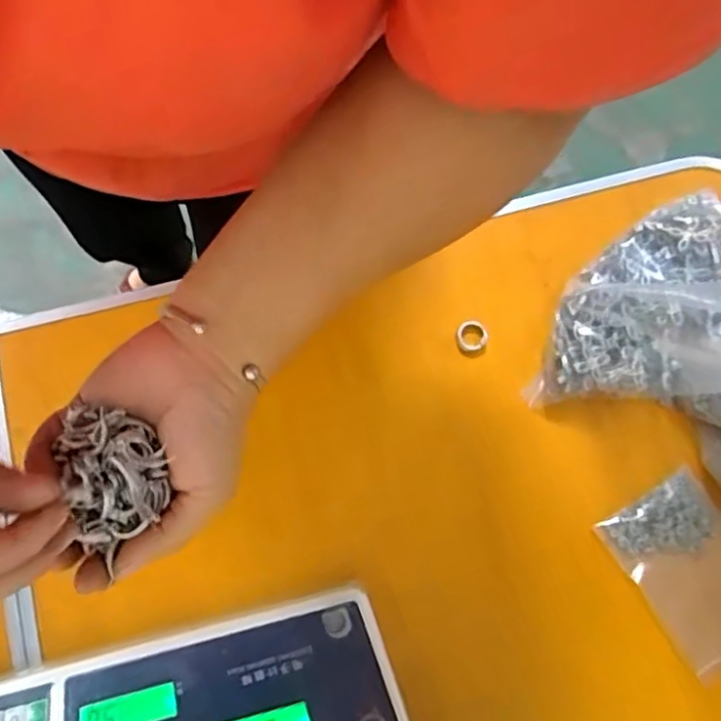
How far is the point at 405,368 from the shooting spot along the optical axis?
488 mm

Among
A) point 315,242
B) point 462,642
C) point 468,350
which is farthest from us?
point 468,350

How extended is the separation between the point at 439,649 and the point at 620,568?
0.133 metres

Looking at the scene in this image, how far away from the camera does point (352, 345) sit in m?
0.478

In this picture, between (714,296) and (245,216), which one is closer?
(245,216)

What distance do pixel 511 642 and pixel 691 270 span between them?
0.280m

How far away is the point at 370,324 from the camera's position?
48.5 cm

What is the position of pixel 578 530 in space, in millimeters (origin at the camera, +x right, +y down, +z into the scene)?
(147, 118, 469)

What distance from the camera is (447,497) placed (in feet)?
1.552

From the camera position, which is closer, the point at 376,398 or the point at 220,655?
the point at 220,655

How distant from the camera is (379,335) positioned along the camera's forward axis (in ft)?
1.595

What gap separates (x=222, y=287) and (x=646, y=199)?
1.367 ft

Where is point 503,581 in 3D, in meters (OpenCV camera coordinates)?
(0.097, 0.153, 0.460)

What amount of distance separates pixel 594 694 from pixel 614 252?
0.989 feet

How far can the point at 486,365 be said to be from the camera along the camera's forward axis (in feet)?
1.621

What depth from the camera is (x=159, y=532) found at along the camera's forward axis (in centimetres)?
26.9

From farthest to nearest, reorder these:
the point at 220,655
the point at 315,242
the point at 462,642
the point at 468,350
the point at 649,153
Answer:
the point at 649,153, the point at 468,350, the point at 462,642, the point at 220,655, the point at 315,242

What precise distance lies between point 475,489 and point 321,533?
0.375 feet

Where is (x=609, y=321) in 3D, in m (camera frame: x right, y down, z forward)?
(0.166, -0.025, 0.476)

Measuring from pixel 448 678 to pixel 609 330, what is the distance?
25.9cm

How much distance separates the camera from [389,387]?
482mm

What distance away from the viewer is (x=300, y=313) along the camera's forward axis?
10.92 inches
